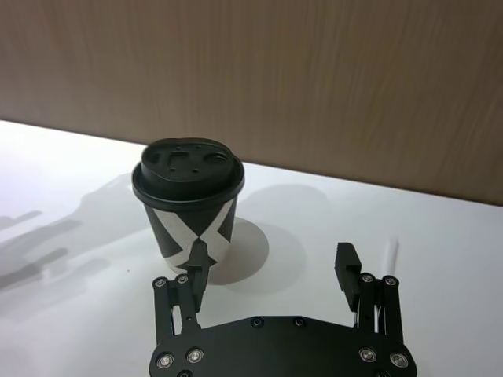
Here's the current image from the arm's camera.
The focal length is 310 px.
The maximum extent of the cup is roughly 11.6 cm.
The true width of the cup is 7.7 cm.
